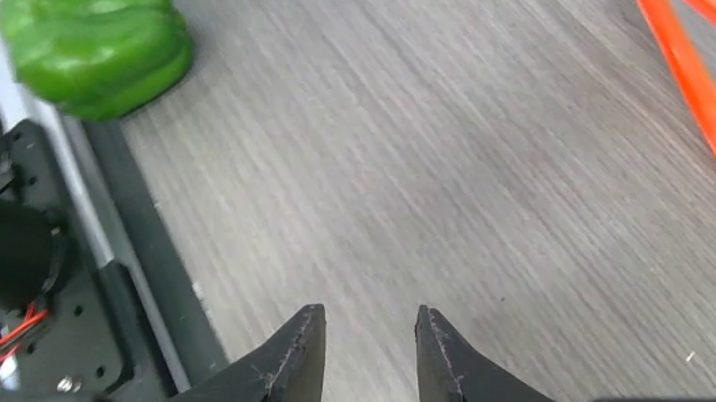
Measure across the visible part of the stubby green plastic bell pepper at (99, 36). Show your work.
Physical size ≈ 8.8 cm
Edge pixels: (14, 67), (176, 10)
Size in pixels = √((176 - 14)² + (67 - 10)²) = 172 px
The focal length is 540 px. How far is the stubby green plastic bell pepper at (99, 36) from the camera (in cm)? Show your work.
Distance from the camera = focal length × physical size / size in pixels = 540 × 8.8 / 172 = 27.6 cm
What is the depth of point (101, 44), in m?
0.273
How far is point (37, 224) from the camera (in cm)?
29.7
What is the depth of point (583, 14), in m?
0.241
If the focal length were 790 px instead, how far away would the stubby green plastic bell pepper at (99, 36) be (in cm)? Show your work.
Distance from the camera = focal length × physical size / size in pixels = 790 × 8.8 / 172 = 40.4 cm
